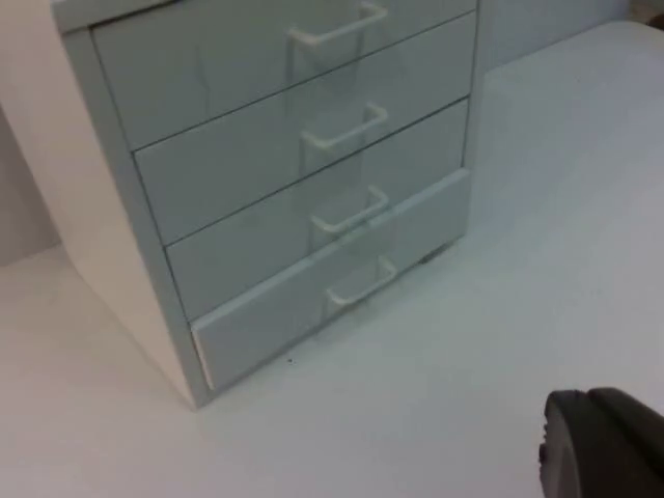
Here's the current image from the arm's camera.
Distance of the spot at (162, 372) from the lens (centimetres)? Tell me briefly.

It's about 57 centimetres away.

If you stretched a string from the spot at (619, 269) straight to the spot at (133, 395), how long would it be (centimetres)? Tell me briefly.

Estimated: 48 centimetres.

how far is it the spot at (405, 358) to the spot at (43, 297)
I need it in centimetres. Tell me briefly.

Roughly 38 centimetres in a straight line.

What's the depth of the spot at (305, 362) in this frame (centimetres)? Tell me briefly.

57 centimetres.

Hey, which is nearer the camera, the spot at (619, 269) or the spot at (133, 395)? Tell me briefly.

The spot at (133, 395) is closest.

